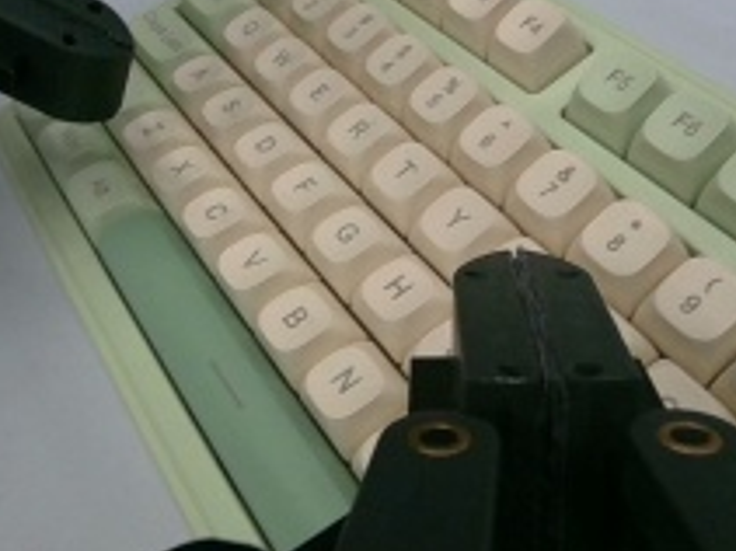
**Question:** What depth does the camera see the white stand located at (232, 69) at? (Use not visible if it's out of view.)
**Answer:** not visible

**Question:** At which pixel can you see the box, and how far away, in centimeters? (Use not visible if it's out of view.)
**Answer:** not visible

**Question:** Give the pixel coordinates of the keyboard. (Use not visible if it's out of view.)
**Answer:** (685, 123)

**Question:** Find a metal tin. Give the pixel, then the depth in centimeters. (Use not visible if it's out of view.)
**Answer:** not visible

